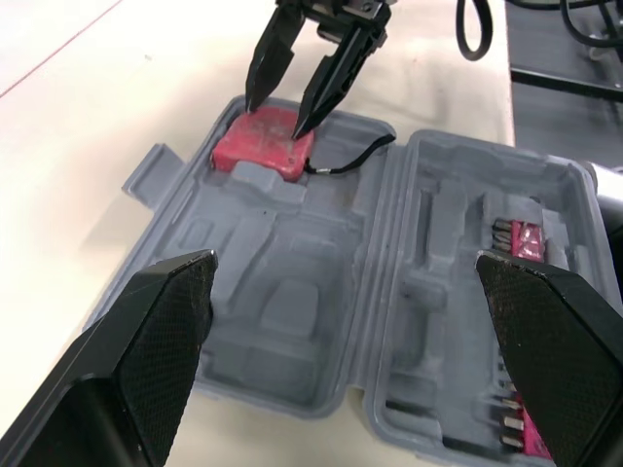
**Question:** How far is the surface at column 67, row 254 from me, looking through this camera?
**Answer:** Roughly 8.5 in from the viewpoint.

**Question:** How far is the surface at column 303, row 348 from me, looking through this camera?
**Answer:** Roughly 7.2 in from the viewpoint.

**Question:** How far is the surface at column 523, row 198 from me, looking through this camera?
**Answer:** Roughly 9.1 in from the viewpoint.

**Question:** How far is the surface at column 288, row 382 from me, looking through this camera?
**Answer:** Roughly 6.8 in from the viewpoint.

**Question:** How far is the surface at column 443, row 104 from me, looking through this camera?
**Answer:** Roughly 12.4 in from the viewpoint.

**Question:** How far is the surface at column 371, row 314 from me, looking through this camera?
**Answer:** Roughly 7.2 in from the viewpoint.

